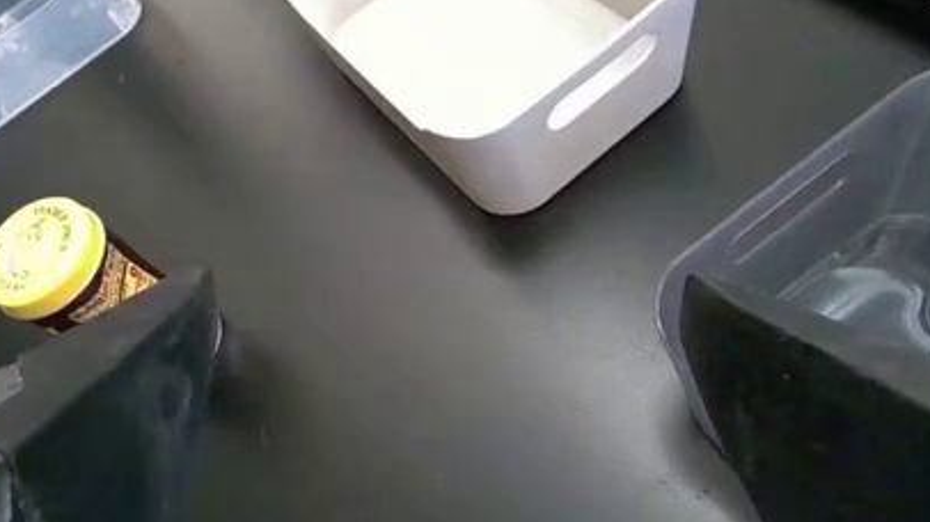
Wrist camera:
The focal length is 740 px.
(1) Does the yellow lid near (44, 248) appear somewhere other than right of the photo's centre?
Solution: yes
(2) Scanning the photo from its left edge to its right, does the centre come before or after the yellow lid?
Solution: after
